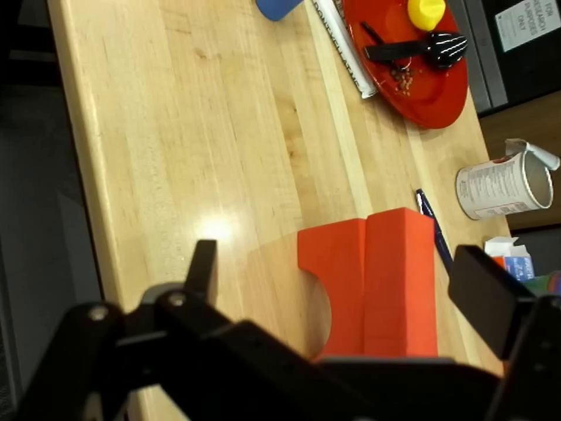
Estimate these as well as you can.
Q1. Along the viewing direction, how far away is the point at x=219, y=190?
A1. 37 centimeters

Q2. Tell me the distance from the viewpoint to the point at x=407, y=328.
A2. 30 centimeters

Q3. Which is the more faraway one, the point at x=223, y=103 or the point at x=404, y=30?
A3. the point at x=404, y=30

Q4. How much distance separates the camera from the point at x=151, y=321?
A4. 11 centimeters

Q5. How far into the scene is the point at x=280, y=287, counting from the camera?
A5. 39 centimeters

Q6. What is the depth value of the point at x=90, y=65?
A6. 32 centimeters

